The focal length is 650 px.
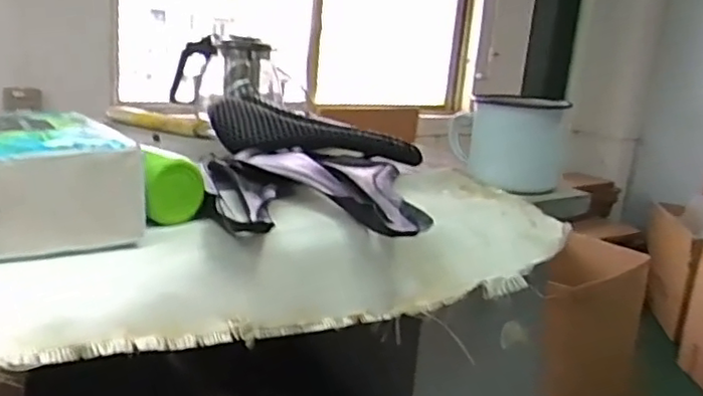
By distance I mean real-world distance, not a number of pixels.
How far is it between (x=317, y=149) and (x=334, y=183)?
0.187m

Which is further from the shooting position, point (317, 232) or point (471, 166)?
point (471, 166)

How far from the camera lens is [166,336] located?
1.267 ft

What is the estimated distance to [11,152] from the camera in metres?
0.358

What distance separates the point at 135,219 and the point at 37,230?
57 mm

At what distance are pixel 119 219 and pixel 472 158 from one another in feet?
1.430

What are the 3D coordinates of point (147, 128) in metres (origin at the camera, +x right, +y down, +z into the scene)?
(-0.277, -0.095, 0.869)

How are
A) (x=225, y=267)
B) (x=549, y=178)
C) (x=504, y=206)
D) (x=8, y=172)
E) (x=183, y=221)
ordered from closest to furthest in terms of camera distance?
(x=8, y=172), (x=225, y=267), (x=183, y=221), (x=504, y=206), (x=549, y=178)

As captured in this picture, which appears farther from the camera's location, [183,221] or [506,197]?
[506,197]

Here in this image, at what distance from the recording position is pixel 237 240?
0.450m

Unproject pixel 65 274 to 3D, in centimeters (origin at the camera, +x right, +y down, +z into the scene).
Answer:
(-17.0, 4.6, 37.9)

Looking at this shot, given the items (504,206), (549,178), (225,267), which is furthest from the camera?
(549,178)

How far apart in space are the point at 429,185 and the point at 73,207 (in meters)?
0.363

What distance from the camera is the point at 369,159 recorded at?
709mm

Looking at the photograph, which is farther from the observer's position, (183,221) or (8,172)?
(183,221)

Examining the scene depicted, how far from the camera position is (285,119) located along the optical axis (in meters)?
0.722

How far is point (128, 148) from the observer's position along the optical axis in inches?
15.55

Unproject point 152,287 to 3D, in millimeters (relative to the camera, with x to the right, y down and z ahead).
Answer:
(-121, 55, 390)

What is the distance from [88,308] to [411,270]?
251mm

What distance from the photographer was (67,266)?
0.385m

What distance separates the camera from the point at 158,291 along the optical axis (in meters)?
0.391

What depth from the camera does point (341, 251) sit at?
1.586ft
